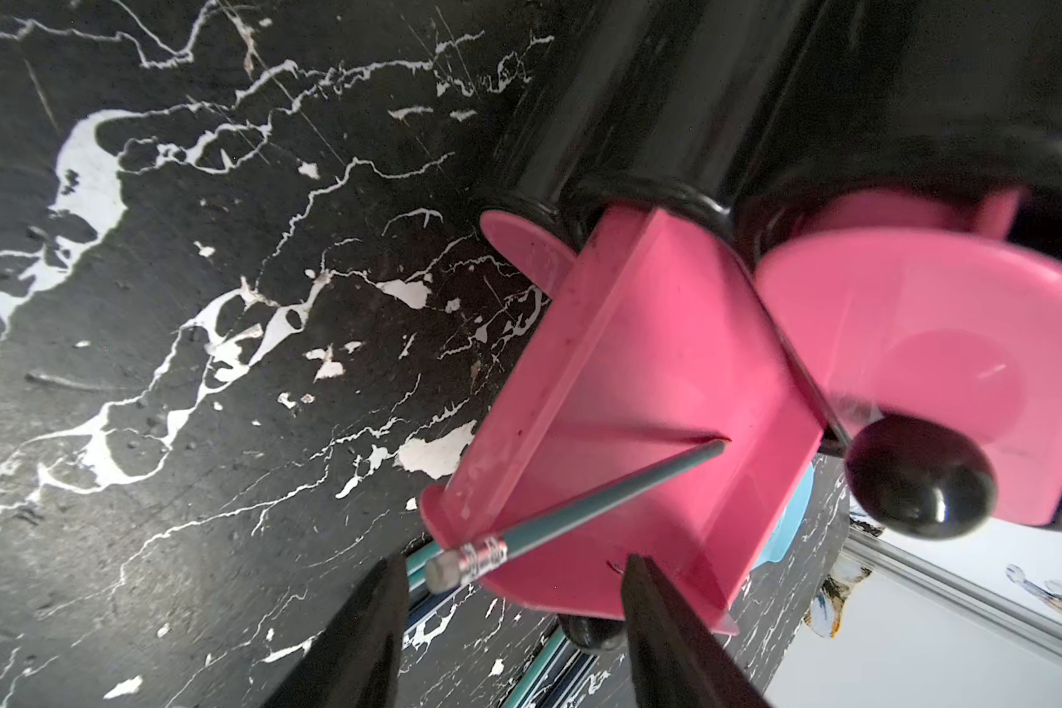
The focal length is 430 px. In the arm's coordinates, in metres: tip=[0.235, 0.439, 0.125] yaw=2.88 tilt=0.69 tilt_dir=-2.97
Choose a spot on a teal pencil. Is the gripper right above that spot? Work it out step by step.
Teal pencil: pixel (585, 505)
Spot straight below the gripper: (491, 550)
Offset right in the image ≈ 0.033 m
Offset up in the image ≈ 0.000 m
Image right, in the arm's axes = (cos(yaw), sin(yaw)) = (cos(2.88), sin(2.88)) = (-0.966, 0.259)
Image up, in the arm's axes = (-sin(yaw), cos(yaw)) = (-0.259, -0.966)
Move = offset right × image right + offset up × image up = 0.033 × (-0.966, 0.259) + 0.000 × (-0.259, -0.966) = (-0.032, 0.009) m
Goal = tip + move = (0.235, 0.439) + (-0.032, 0.009) = (0.203, 0.448) m
Length of the move = √((-0.032)² + 0.009²) = 0.033 m
Lined up (within 0.02 m)? 0.033 ≥ 0.02, so no
